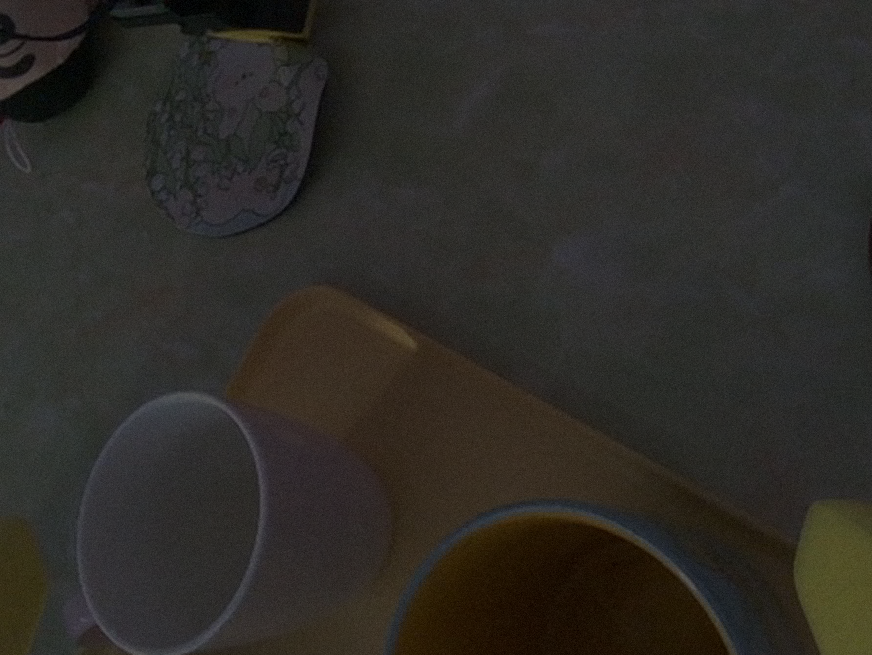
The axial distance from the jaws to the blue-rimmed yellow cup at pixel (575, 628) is 11.2 cm.
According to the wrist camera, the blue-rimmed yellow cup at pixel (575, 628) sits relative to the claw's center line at 15.5 cm down.
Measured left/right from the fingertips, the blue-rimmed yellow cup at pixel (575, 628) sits 5.7 cm right.
